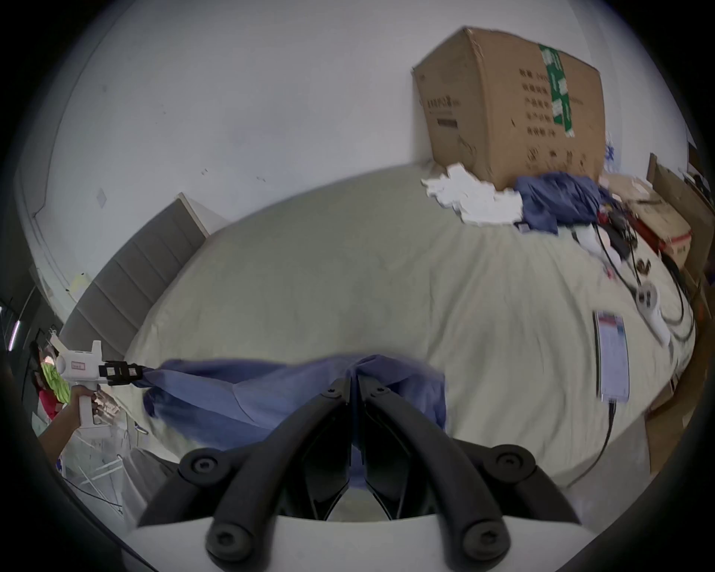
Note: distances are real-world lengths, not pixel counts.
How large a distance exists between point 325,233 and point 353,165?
2.026 feet

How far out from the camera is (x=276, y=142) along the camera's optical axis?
879mm

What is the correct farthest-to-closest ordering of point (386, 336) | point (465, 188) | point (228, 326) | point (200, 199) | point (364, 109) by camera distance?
1. point (200, 199)
2. point (364, 109)
3. point (465, 188)
4. point (228, 326)
5. point (386, 336)

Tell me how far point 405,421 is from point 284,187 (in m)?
1.240

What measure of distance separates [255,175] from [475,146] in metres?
1.084

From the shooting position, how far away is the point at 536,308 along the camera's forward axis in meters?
0.245

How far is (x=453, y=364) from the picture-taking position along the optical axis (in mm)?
240

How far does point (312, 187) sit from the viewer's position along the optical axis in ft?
3.490

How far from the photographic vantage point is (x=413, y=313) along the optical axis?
1.035 feet

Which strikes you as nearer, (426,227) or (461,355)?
(461,355)

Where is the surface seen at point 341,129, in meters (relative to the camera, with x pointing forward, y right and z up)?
(0.848, -0.078, 0.767)

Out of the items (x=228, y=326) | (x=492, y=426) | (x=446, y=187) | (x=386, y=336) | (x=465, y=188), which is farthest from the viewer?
(x=446, y=187)

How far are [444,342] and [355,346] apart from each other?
0.419 feet

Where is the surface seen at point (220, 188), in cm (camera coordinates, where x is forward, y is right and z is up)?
(103.0, -84.3, 60.3)

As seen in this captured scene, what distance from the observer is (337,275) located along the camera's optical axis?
436 millimetres

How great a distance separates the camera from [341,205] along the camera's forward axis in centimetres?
72.9

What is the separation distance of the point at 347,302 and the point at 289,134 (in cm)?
98.5

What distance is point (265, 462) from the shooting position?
42 mm

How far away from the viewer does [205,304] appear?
0.534m

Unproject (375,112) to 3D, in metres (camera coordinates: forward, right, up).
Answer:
(0.784, 0.085, 0.831)

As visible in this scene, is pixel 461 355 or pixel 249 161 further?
pixel 249 161

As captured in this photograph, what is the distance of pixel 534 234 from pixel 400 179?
57.6cm

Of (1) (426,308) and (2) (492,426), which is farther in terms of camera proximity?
(1) (426,308)
